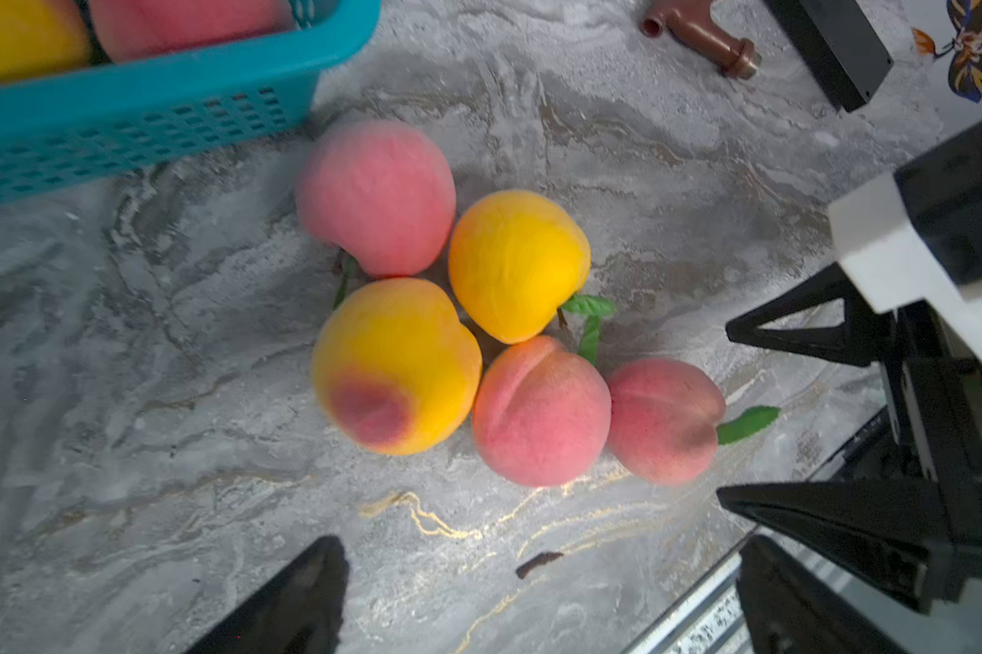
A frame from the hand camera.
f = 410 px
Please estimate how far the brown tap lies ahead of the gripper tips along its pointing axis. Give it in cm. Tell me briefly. Estimated 32.5 cm.
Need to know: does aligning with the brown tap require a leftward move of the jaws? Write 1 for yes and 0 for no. 0
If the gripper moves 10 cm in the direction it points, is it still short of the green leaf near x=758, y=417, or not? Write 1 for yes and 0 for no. 1
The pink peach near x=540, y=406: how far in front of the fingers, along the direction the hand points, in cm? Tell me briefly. Approx. 10.3 cm.
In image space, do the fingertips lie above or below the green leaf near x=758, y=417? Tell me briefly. In the picture, the fingertips are below the green leaf near x=758, y=417.
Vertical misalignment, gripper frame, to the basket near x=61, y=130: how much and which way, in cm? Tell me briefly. Roughly 8.2 cm up.
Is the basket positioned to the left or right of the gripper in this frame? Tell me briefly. It's left for the basket.
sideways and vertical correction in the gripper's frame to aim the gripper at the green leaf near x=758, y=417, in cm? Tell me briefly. Move 12.5 cm right and 6.5 cm down.
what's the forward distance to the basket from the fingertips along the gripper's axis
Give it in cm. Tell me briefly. Approximately 7.2 cm.
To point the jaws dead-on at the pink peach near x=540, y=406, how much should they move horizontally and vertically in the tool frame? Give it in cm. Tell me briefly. You'd move 0.3 cm left and 3.7 cm down.
